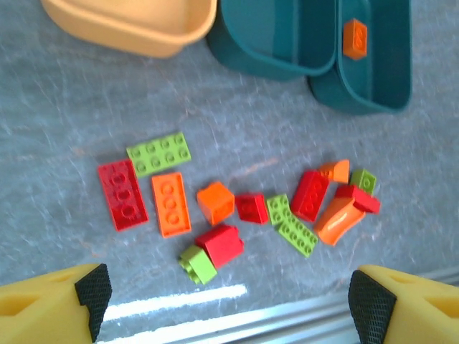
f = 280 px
Along the image's vertical axis, the green brick near (155, 155) is displaced from the orange lego near (174, 222) in this direction: up.
The gripper backs away from the orange lego near (174, 222) by moving to the right.
Decreasing the gripper's distance from the green brick near (155, 155) requires a lateral move to the left.
The green brick near (155, 155) reaches the red lego near (117, 175) after moving, by the camera's directions, 3 cm left, 2 cm down and 3 cm back.
